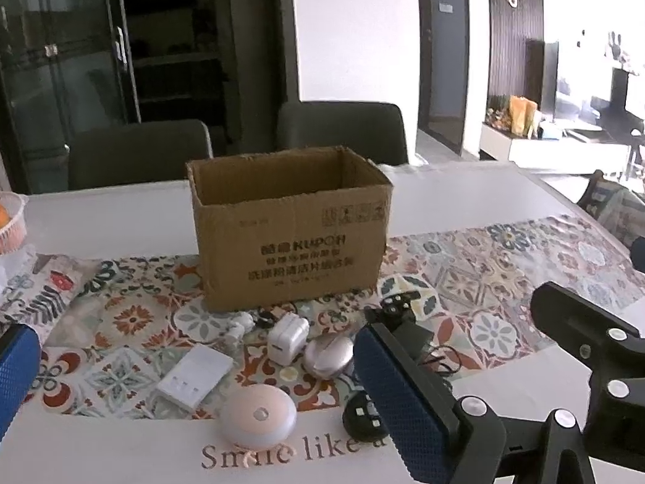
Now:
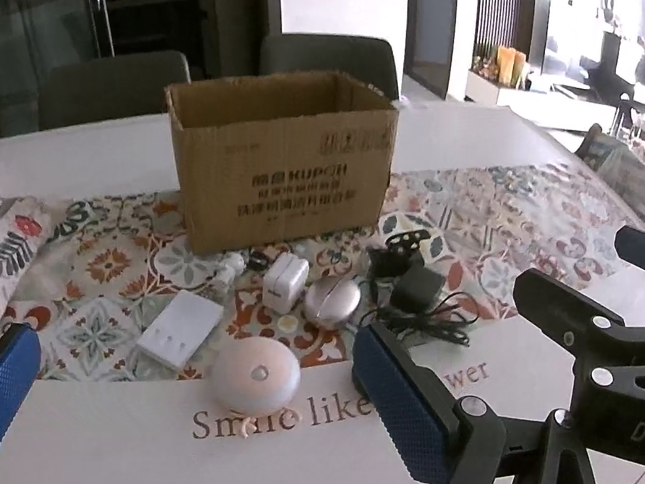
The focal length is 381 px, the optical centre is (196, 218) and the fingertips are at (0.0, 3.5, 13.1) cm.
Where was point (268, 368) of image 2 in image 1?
[268, 409]
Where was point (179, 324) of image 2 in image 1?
[194, 372]
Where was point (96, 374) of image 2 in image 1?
[120, 412]
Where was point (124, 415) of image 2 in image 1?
[141, 447]
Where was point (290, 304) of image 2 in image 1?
[291, 357]
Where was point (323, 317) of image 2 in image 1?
[320, 368]
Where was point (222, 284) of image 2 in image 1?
[232, 339]
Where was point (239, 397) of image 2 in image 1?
[242, 434]
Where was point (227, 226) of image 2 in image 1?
[239, 288]
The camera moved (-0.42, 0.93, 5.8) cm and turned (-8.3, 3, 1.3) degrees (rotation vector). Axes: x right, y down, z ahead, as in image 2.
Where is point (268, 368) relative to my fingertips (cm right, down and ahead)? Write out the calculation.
Match in image 1: (268, 409)
Lens distortion: too large to triangulate
Depth by eye ≈ 27.1 cm
Right of the camera ≈ 5.5 cm
Down from the camera ≈ 11.4 cm
Offset = (right, down, depth) - fingertips = (5.5, 11.4, 27.1) - (0.0, 3.5, 13.1) = (5.5, 7.9, 14.0) cm
Between the fingers? no
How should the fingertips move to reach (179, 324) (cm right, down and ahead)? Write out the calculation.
Match in image 1: (194, 372)
Lens distortion: too large to triangulate
Depth by eye ≈ 33.4 cm
Right of the camera ≈ -1.5 cm
Down from the camera ≈ 9.5 cm
Offset = (right, down, depth) - fingertips = (-1.5, 9.5, 33.4) - (0.0, 3.5, 13.1) = (-1.5, 6.0, 20.3) cm
Between the fingers? no
